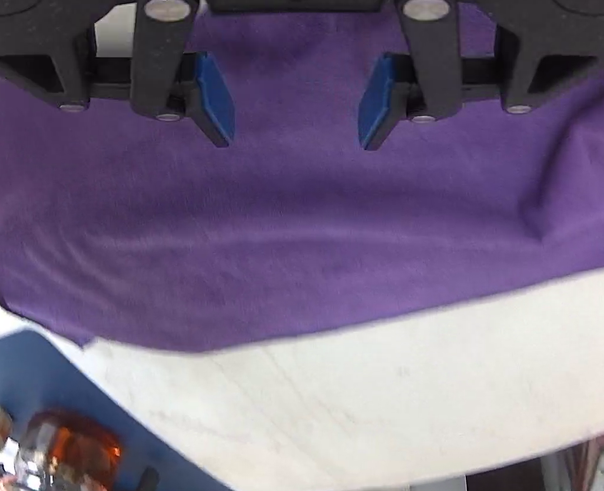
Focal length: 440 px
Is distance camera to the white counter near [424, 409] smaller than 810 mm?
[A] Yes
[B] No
A
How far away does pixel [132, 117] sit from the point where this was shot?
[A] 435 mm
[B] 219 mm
B
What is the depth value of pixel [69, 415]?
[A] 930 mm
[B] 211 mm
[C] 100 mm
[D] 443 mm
D
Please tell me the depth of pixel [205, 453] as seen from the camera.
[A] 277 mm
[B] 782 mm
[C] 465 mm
C
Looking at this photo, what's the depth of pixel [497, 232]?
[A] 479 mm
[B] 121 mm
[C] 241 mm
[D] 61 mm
C
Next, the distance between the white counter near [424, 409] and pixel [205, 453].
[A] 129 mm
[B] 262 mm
B
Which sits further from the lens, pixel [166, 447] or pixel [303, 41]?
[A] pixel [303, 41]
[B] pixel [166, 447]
B
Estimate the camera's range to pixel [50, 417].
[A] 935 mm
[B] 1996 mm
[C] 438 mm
C
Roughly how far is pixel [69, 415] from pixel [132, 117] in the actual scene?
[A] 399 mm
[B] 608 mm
A
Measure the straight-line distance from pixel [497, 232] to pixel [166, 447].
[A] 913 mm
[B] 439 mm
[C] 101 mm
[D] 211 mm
B
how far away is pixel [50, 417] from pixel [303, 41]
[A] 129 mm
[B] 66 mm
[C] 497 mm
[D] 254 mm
C
